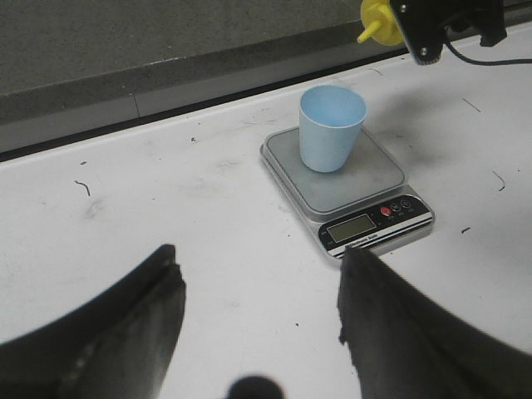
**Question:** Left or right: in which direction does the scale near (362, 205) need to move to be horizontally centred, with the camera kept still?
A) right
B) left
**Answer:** B

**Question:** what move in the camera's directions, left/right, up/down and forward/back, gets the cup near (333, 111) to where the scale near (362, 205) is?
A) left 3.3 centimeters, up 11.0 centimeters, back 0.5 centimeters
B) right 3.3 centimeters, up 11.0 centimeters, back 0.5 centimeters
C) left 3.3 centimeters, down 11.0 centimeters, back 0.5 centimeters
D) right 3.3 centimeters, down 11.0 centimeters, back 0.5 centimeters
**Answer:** D

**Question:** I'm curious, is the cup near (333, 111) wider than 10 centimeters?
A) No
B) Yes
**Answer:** A

